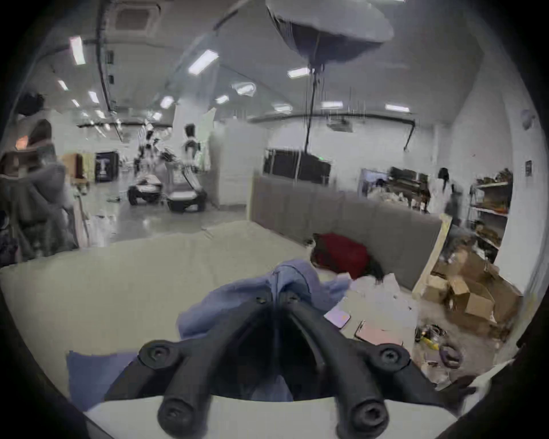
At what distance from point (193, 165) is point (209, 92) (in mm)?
4074

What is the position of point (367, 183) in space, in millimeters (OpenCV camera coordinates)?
(3484, -1369, 5471)

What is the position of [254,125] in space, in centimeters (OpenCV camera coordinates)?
(-42.2, -189.9, 289.0)

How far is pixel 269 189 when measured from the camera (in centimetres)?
99.5

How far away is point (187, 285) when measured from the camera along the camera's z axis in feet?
1.50

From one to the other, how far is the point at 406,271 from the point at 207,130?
12.686 ft

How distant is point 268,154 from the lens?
459.0 centimetres

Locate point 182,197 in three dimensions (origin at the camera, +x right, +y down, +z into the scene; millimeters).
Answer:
(-1506, -369, 2374)

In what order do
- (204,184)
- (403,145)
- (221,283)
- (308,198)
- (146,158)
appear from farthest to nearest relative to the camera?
(403,145), (204,184), (146,158), (308,198), (221,283)

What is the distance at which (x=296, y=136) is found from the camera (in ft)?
20.94

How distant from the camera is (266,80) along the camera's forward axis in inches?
207.69

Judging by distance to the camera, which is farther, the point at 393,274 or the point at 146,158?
the point at 146,158

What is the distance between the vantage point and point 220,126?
9.014 feet

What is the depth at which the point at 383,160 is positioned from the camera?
4.88 meters

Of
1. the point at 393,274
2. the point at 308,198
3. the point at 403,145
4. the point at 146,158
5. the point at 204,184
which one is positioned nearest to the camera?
the point at 393,274

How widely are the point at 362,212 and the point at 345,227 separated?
0.11 meters

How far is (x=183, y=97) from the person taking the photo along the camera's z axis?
12.682 feet

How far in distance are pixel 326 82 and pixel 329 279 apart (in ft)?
20.41

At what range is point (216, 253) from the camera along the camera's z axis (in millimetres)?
685

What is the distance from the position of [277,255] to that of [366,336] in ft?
1.70

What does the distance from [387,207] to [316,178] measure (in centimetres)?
455.6

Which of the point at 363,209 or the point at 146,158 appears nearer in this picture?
the point at 363,209
